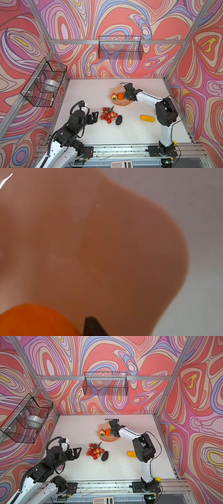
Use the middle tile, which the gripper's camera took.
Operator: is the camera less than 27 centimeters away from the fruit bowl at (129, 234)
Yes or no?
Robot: yes
